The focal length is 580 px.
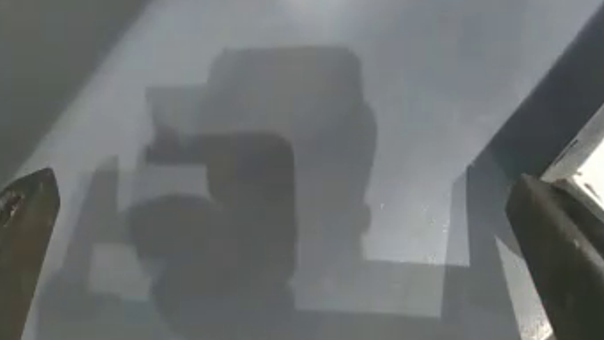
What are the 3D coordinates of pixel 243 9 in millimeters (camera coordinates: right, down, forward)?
(-18, -47, 176)

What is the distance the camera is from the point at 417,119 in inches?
6.45

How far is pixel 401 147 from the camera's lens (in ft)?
0.537

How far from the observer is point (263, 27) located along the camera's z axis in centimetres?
17.4

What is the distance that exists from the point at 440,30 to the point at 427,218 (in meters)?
0.051

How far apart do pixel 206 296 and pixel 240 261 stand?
15 mm

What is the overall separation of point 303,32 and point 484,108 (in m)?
0.054

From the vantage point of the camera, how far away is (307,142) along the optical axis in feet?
0.550

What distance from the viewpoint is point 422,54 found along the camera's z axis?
16.7 centimetres

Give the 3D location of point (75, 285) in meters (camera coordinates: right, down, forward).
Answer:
(-0.070, 0.036, 0.170)

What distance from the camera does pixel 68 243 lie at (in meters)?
0.172

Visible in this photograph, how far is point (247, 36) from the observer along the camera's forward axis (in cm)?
17.4

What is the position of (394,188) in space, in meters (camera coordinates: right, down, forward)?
(0.025, 0.005, 0.163)

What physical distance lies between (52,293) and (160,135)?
6.0 cm

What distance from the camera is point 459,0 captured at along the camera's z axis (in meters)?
0.168

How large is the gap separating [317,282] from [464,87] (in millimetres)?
66

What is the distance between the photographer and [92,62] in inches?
7.04
